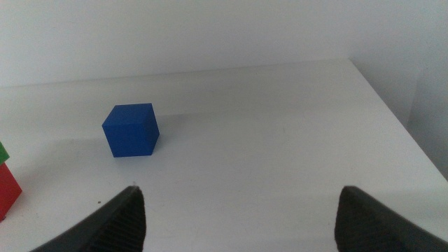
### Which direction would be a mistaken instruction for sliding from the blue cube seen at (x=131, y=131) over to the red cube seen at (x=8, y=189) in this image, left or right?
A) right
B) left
A)

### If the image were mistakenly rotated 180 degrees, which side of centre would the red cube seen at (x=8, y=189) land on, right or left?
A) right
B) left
A)

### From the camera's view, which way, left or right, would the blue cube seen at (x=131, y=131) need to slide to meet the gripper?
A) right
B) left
A)

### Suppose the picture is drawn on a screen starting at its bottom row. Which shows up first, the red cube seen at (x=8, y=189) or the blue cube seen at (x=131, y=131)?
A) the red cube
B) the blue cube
A)

